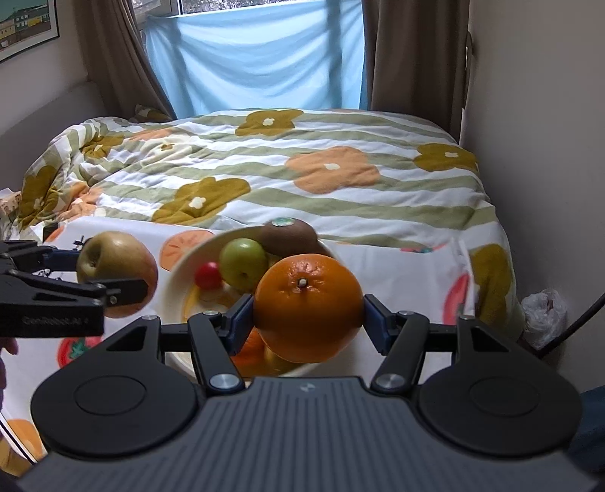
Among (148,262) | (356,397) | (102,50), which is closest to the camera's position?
(356,397)

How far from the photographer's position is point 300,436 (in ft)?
0.137

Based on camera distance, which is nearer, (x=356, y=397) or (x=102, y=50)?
(x=356, y=397)

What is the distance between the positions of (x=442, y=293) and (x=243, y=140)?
3.152ft

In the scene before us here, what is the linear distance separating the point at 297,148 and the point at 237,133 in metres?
0.325

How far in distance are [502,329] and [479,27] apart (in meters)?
1.151

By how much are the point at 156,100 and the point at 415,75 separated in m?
1.500

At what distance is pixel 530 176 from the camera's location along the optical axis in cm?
64.7

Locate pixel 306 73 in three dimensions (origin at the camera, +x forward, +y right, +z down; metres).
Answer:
(1.359, 0.001, -0.858)

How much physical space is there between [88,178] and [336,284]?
1271 millimetres

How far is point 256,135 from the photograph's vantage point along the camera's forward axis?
106.3 cm

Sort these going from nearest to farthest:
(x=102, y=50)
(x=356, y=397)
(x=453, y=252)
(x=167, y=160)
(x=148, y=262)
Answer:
(x=356, y=397)
(x=148, y=262)
(x=453, y=252)
(x=167, y=160)
(x=102, y=50)

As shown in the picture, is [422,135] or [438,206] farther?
[422,135]

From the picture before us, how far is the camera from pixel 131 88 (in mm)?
1397

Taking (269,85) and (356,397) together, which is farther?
(269,85)

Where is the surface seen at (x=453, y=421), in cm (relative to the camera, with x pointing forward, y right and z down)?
(4.0, 2.9, 3.7)

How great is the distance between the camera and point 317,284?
12.0 centimetres

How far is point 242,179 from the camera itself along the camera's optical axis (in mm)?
818

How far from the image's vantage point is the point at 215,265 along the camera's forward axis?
30.3 centimetres

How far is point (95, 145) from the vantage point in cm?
107.3

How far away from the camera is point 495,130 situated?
2.793ft

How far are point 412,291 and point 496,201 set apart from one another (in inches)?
33.69

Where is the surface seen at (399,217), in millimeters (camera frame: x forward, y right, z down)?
(652, 223, -35)
